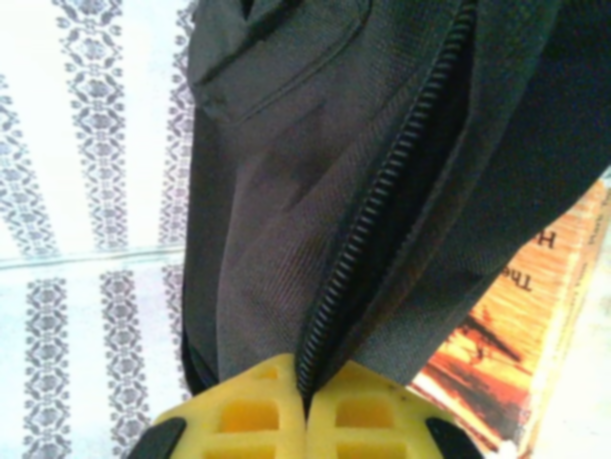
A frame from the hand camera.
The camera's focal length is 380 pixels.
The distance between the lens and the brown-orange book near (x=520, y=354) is 19.1 cm.
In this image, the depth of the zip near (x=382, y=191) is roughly 6.5 cm.
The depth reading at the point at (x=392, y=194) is 6.6 cm.
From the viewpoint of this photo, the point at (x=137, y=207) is 75.7 cm away.
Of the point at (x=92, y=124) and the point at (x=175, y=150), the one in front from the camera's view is the point at (x=92, y=124).
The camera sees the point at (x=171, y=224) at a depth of 84.3 cm.
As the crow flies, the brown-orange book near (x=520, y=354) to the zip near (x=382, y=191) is 17.4 cm.
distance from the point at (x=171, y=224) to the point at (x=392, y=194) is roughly 83.9 cm
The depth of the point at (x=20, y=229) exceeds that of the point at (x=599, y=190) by 54.9 cm.
